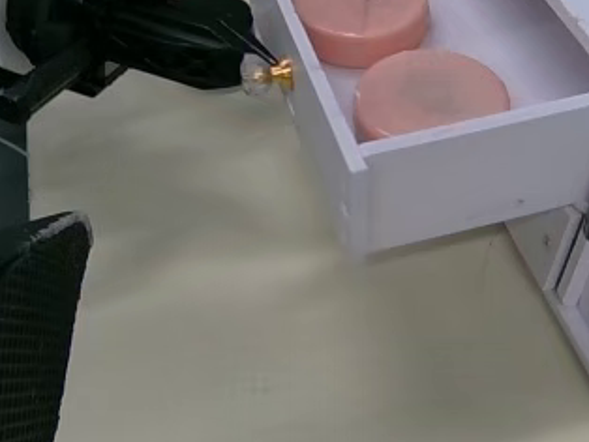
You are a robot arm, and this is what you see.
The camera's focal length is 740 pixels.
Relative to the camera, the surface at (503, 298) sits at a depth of 0.301 metres.
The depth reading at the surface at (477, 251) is 0.315 metres.
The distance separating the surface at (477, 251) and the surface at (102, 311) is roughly 0.158 metres.
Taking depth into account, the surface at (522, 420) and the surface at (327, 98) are 0.138 metres apart.
